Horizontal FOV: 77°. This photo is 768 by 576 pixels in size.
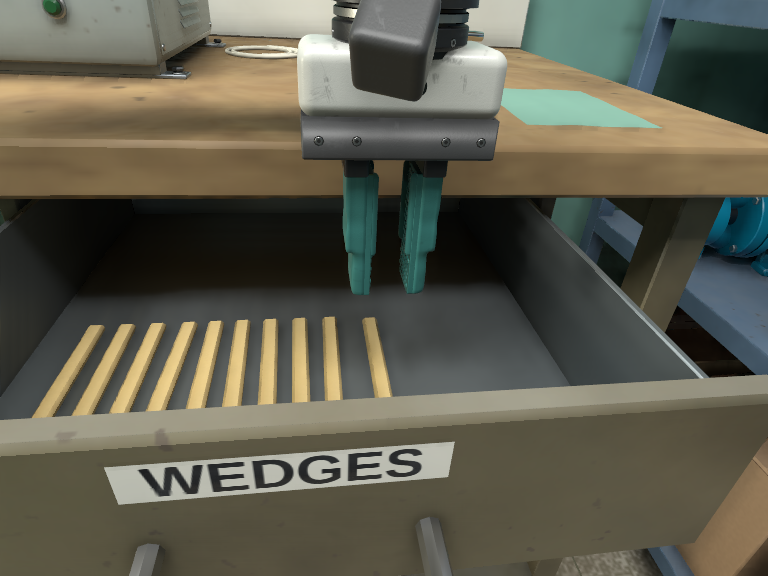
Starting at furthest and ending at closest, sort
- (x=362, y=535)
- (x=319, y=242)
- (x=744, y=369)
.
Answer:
(x=744, y=369), (x=319, y=242), (x=362, y=535)

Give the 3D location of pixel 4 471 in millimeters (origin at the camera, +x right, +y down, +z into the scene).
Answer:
(-133, 64, 170)

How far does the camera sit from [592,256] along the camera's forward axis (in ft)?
3.519

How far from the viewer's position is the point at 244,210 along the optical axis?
0.582 m

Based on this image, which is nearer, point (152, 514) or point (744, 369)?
point (152, 514)

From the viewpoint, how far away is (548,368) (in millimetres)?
372

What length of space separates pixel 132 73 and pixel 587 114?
1.434ft

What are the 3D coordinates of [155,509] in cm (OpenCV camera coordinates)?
(-9.0, 8.7, 19.1)

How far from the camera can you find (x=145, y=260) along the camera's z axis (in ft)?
1.567

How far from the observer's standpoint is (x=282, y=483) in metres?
0.193

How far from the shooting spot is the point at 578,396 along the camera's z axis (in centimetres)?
20.1

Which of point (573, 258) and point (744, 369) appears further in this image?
point (744, 369)

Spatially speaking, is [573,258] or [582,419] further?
[573,258]

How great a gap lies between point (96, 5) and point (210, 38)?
392mm

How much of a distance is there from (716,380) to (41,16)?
57.7cm

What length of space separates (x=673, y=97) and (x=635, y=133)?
79.0 cm

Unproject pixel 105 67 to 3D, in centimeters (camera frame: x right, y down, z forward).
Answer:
(-27.1, -21.4, 47.3)

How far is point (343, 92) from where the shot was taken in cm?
21.6

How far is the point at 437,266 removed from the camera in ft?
1.631

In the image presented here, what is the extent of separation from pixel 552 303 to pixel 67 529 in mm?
329

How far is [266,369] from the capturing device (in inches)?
13.63

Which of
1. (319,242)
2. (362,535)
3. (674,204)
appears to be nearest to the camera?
(362,535)

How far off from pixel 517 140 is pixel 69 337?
37.0 centimetres
